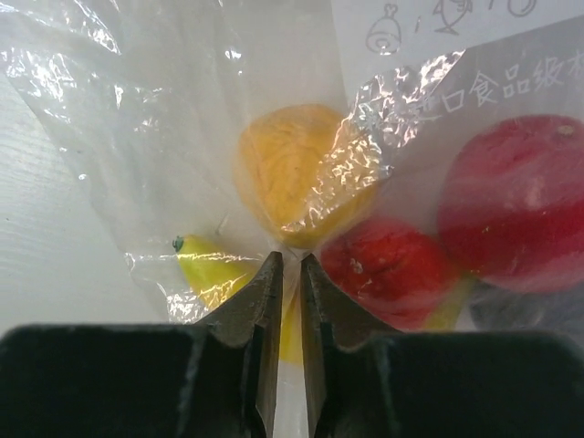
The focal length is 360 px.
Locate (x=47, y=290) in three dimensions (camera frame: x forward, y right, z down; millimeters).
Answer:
(172, -120, 35)

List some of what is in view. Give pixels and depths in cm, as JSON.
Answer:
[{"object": "orange round fruit", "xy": [292, 174], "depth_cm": 14.5}, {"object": "red fruit", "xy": [392, 265], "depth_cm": 15.2}, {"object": "yellow banana", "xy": [205, 265], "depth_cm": 16.5}]

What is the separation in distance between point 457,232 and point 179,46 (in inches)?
5.66

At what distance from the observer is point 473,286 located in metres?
0.17

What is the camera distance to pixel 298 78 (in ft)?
0.53

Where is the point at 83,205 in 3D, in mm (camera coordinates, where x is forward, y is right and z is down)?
(162, -97, -6)

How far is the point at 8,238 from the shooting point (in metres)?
0.16

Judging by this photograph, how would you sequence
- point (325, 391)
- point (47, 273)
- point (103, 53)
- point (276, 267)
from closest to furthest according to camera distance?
1. point (325, 391)
2. point (276, 267)
3. point (103, 53)
4. point (47, 273)

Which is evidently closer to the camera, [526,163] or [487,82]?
[526,163]

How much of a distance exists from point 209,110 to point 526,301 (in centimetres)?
17.9

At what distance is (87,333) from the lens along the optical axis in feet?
0.11

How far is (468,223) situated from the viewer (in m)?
0.15

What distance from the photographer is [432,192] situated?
163 mm

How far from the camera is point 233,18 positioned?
0.495 ft

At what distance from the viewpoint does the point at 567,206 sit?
13.6cm

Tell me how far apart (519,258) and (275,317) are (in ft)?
0.35

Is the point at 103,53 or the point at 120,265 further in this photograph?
the point at 120,265

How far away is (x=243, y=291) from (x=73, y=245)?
0.11 m
